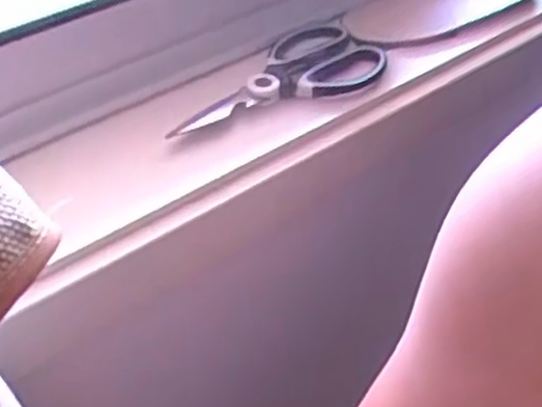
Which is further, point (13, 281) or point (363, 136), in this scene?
point (363, 136)

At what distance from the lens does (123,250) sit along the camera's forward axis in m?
0.440

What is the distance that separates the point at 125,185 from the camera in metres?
0.622

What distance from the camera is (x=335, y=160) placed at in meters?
0.513

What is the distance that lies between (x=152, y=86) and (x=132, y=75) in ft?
0.060

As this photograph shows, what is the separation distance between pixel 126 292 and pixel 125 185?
0.163 metres

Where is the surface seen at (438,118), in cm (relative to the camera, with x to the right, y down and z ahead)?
(13.2, -6.6, 57.0)

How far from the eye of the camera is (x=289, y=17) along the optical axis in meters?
0.566

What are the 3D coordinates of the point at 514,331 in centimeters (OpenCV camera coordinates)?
(8.1, 4.2, 24.1)

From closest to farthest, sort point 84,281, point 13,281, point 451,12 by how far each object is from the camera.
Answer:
point 13,281 < point 84,281 < point 451,12

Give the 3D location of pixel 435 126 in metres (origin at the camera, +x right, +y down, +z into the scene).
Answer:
(0.130, -0.061, 0.571)

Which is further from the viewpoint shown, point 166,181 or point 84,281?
point 166,181

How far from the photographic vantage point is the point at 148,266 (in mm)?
472

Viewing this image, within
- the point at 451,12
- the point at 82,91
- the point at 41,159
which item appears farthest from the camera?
the point at 451,12

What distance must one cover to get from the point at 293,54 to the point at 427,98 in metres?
0.107

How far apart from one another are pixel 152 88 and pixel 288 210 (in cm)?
14.2

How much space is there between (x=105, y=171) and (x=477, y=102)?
306mm

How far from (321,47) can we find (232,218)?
16.4 cm

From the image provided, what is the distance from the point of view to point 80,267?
0.435 meters

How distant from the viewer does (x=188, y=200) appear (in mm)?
463

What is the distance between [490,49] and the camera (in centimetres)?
57.7

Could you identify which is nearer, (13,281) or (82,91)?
(13,281)

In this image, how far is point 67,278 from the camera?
16.84 inches
